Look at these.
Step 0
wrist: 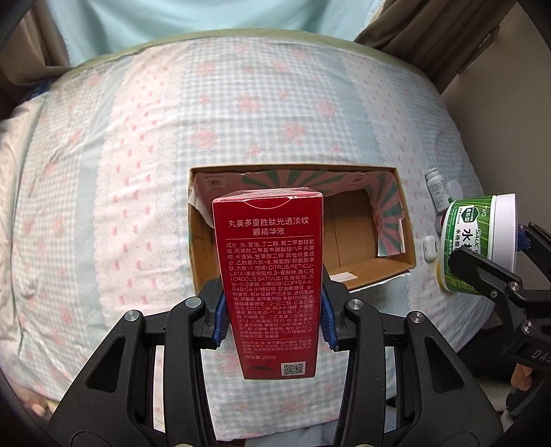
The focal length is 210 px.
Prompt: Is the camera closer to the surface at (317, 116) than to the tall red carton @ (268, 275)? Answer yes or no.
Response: No

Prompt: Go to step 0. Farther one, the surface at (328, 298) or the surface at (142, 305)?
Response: The surface at (142, 305)

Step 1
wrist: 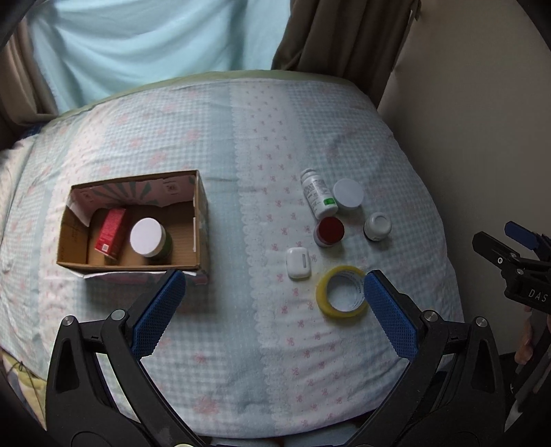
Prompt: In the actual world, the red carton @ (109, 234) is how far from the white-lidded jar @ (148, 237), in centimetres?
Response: 10.2 centimetres

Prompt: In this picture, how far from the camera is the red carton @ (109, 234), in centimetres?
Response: 32.1 centimetres

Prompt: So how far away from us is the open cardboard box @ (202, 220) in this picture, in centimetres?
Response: 32.7 centimetres

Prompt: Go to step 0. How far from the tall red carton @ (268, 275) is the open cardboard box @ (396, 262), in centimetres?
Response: 30.7 centimetres

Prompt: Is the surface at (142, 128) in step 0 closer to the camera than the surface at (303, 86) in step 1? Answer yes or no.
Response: Yes

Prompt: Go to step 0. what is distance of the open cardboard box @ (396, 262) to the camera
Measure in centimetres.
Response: 30.2 centimetres

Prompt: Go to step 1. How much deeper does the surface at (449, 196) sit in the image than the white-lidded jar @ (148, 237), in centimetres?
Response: 21.3 centimetres

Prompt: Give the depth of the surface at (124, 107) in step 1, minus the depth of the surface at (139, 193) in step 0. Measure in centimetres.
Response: 21.1 centimetres

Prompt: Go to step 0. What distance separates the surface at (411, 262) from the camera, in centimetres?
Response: 27.4 centimetres

